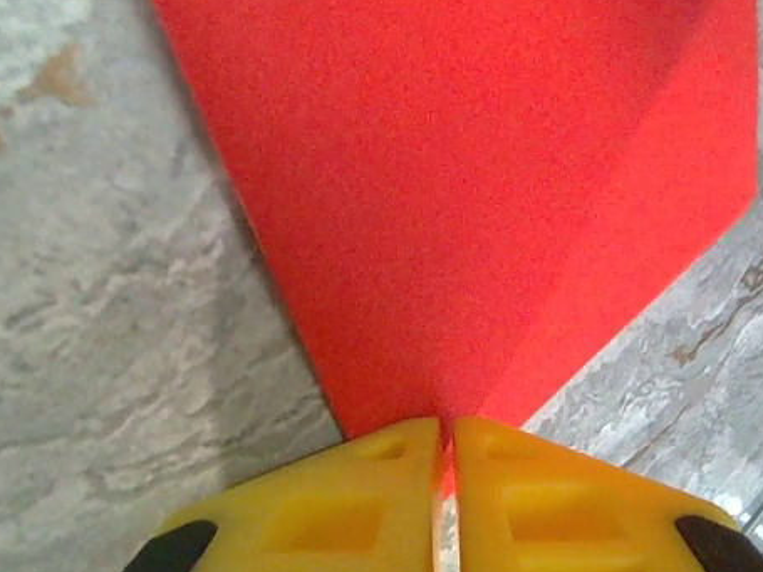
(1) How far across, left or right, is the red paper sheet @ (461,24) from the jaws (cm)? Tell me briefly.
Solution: Should be 0.2 cm right.
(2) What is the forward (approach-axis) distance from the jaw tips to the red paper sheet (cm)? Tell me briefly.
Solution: I'd say 0.7 cm.
